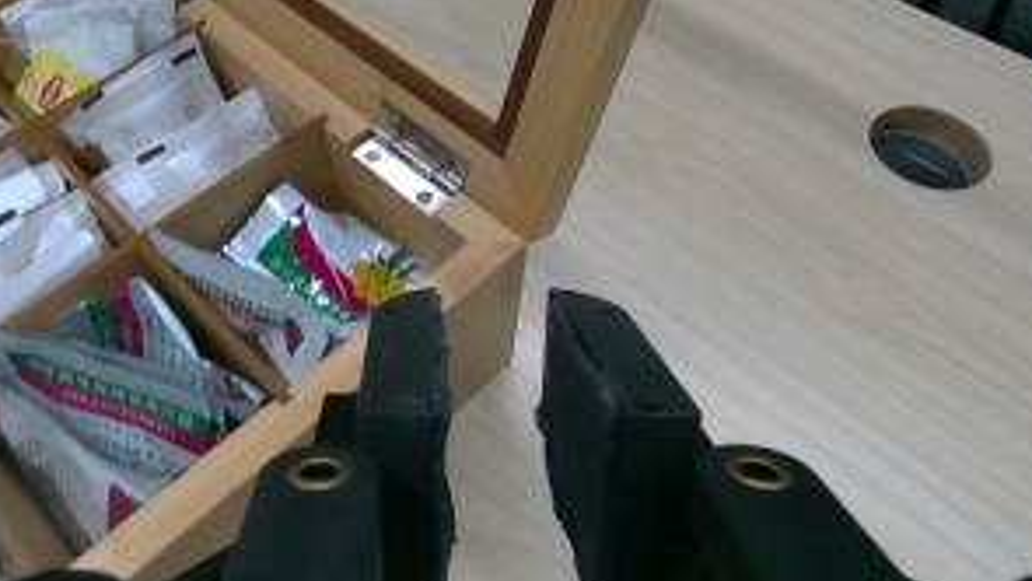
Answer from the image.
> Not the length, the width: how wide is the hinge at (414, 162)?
20 millimetres.
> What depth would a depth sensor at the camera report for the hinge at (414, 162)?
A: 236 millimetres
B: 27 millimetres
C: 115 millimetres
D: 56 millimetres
A: 236 millimetres
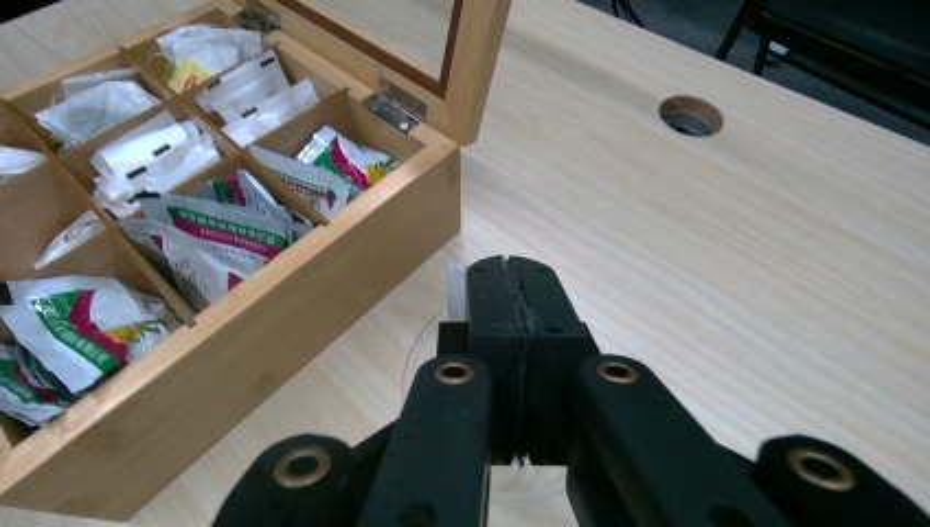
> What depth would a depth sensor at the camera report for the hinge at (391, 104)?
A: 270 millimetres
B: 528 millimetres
A: 270 millimetres
